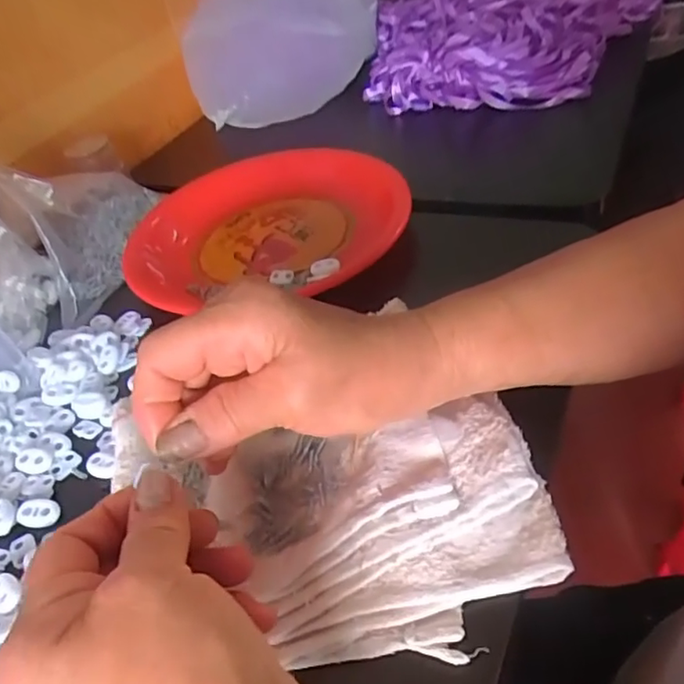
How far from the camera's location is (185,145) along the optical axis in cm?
64.6

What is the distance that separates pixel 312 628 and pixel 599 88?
0.598m

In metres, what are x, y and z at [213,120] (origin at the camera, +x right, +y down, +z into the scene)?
(-0.134, -0.230, 0.629)

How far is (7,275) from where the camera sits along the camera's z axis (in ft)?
1.447

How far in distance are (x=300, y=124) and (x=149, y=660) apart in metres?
0.621

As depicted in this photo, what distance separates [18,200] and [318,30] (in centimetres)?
40.8

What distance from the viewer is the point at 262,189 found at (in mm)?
553

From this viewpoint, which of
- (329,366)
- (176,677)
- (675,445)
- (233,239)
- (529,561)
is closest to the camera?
(176,677)

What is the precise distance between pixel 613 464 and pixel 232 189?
86.3 cm

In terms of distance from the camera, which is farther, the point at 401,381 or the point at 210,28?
the point at 210,28

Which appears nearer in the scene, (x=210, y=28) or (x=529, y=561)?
(x=529, y=561)

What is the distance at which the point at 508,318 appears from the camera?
27.5 cm

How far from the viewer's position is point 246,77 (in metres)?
0.795

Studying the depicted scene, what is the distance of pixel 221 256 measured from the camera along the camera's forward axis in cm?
49.7

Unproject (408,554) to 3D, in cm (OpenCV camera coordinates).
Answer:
(2.9, 9.2, 26.2)

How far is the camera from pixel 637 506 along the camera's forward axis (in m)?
1.080

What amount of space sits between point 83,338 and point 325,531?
0.251 m

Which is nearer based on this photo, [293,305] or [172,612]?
[172,612]

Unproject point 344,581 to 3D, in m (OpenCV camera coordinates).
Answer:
(0.001, 0.102, 0.257)

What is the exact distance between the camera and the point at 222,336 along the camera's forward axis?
228 millimetres

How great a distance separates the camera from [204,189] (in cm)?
54.6

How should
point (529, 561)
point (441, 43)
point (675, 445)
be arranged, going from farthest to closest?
1. point (675, 445)
2. point (441, 43)
3. point (529, 561)

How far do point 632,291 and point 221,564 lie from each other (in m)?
0.232
